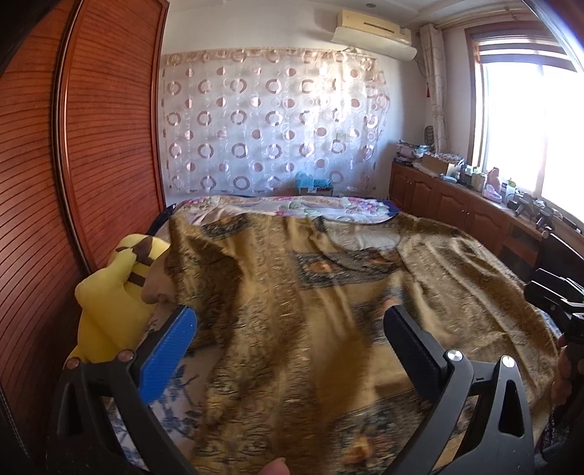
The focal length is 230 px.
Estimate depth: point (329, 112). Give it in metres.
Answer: Measured from the camera, point (329, 112) is 1.819 metres away.
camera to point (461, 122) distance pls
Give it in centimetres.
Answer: Point (461, 122) sits 139.6 centimetres from the camera.
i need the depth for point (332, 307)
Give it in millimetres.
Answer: The depth of point (332, 307) is 273 millimetres.
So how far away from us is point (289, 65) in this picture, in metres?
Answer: From where the picture was taken, point (289, 65) is about 1.565 metres away.
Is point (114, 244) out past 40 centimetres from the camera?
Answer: yes
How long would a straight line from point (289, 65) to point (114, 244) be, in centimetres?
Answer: Point (114, 244) lies at a distance from point (289, 65) of about 196.0 centimetres.
